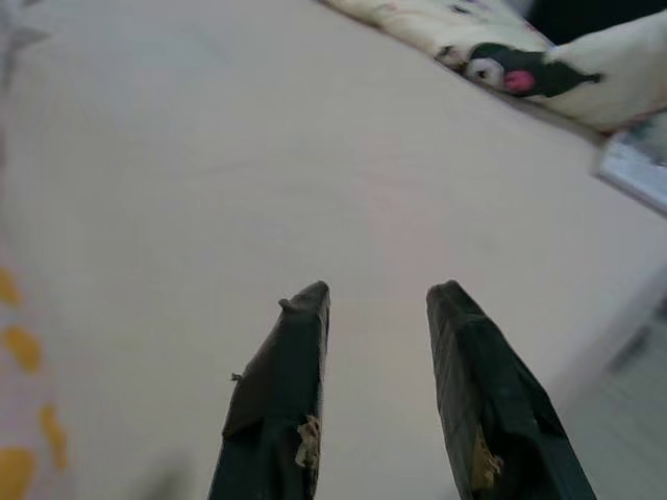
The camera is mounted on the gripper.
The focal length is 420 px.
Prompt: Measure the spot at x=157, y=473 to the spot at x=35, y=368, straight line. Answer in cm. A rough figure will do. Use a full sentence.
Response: The 3D distance between the spot at x=157, y=473 and the spot at x=35, y=368 comes to 7 cm.

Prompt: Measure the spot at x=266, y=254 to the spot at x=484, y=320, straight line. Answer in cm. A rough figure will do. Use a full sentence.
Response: The 3D distance between the spot at x=266, y=254 and the spot at x=484, y=320 comes to 22 cm.

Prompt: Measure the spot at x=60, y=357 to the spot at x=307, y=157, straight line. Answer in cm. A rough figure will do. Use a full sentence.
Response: The 3D distance between the spot at x=60, y=357 and the spot at x=307, y=157 comes to 27 cm.

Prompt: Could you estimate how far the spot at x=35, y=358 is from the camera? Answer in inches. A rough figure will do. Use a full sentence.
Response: In this image, the depth of the spot at x=35, y=358 is roughly 7 in.

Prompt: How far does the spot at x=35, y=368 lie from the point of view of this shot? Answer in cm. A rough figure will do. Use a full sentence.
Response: The estimated depth of the spot at x=35, y=368 from the camera is 19 cm.

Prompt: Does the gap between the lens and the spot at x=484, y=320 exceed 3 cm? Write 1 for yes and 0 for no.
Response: 1

